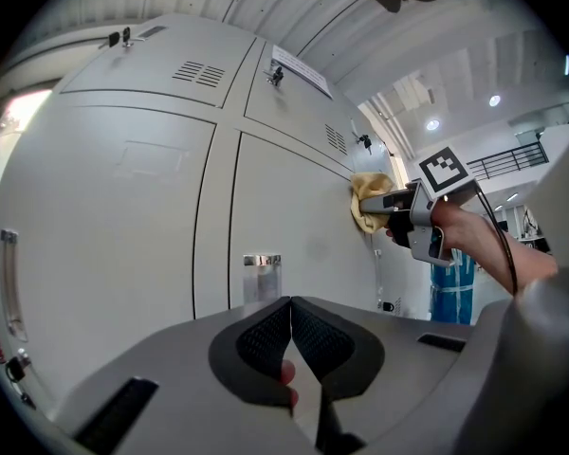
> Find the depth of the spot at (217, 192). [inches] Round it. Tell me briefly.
Depth: 5 inches.
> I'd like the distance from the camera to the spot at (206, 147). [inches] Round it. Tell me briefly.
The spot at (206, 147) sits about 5 inches away.
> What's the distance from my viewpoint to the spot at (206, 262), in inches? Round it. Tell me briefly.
It's about 5 inches away.
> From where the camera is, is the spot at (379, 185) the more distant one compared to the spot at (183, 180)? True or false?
true
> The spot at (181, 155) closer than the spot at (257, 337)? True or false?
false
